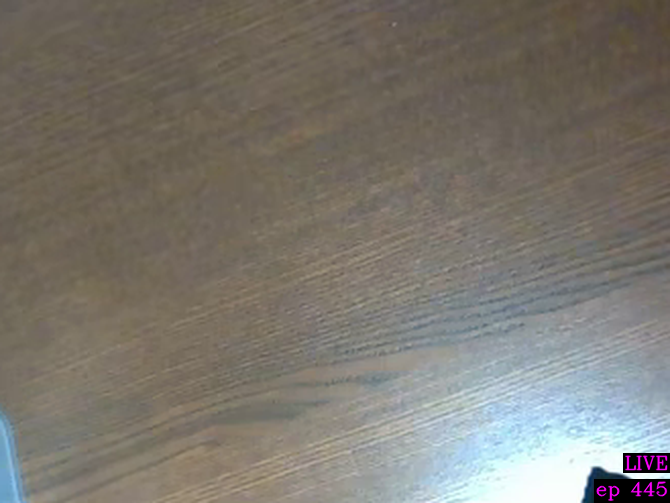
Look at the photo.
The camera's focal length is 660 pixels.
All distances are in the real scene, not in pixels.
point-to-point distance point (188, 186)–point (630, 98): 235 millimetres
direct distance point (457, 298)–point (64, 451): 227 millimetres
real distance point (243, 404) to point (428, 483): 107 millimetres
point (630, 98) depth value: 379 millimetres
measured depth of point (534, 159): 372 millimetres
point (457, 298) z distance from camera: 365 millimetres
